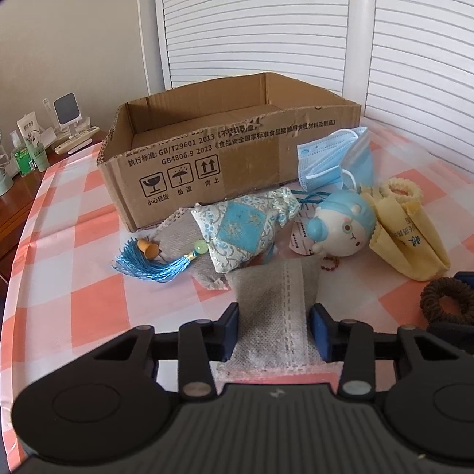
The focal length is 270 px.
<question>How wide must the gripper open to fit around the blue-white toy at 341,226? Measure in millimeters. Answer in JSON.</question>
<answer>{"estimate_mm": 52}</answer>
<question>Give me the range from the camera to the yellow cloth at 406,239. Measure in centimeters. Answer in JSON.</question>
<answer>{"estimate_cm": 19.0}</answer>
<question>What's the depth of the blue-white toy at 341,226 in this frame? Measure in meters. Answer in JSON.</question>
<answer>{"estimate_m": 0.179}</answer>
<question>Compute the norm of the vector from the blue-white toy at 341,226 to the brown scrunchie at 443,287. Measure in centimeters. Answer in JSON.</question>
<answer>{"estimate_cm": 8.4}</answer>
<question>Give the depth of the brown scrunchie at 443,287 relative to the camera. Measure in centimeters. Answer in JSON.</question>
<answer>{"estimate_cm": 15.9}</answer>
